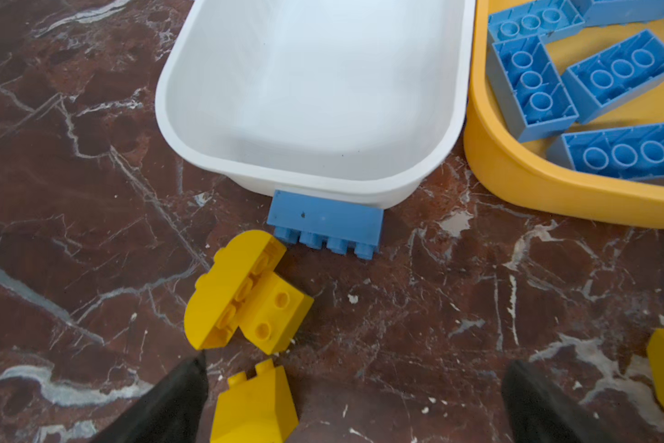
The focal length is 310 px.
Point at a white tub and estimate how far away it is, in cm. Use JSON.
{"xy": [314, 79], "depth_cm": 24.1}
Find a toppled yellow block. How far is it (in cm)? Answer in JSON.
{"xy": [257, 418], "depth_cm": 14.3}
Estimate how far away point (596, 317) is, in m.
0.17
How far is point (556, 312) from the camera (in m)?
0.17
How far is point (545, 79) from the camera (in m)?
0.20
